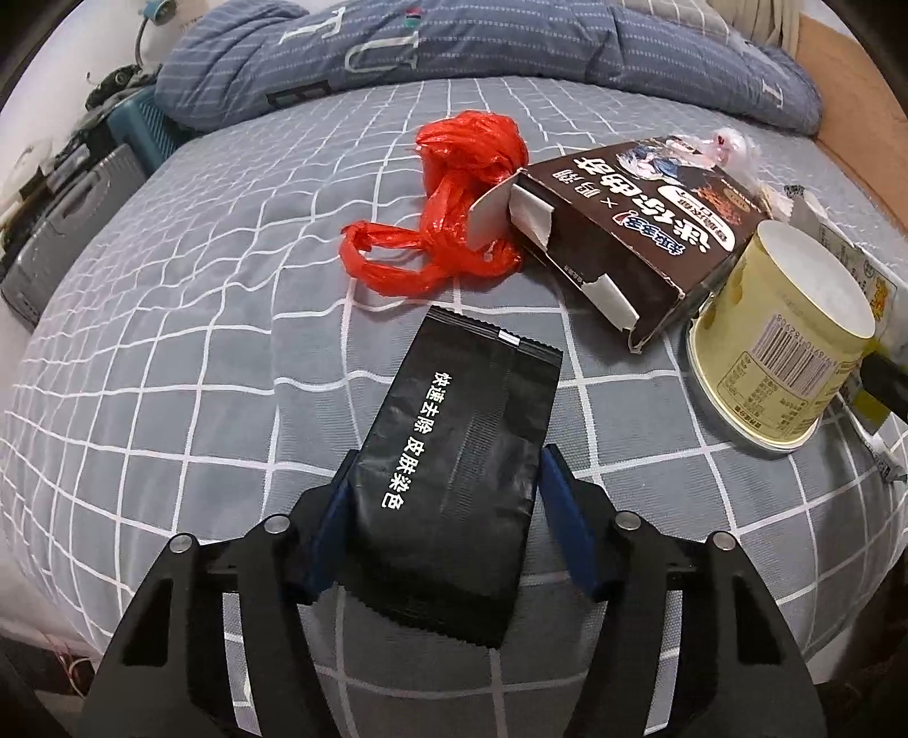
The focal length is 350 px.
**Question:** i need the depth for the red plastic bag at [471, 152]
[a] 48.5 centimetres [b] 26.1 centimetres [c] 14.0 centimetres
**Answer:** c

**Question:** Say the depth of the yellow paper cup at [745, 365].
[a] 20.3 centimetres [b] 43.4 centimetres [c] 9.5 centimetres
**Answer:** c

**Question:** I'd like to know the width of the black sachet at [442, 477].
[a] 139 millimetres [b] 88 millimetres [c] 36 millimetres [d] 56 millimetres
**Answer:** d

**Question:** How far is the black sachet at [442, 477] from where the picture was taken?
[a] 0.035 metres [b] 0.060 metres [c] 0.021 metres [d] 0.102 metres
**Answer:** d

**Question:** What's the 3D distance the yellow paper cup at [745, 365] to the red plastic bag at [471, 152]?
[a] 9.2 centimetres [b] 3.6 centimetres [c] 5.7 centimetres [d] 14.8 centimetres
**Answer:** d

